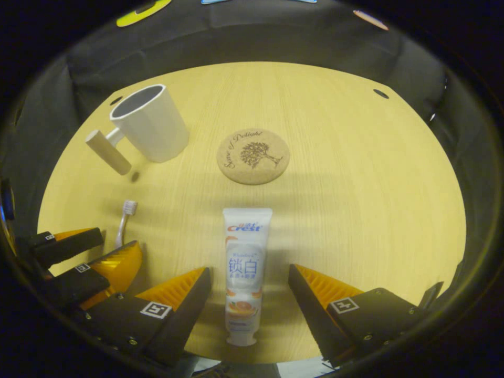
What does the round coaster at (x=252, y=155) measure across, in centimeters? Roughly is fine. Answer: About 9 centimeters
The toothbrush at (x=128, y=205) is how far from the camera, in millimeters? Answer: About 173 millimeters
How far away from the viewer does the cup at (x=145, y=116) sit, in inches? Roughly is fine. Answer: About 5 inches
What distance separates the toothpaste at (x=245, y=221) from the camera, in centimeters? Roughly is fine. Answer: About 15 centimeters
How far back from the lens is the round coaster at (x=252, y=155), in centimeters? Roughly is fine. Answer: About 19 centimeters
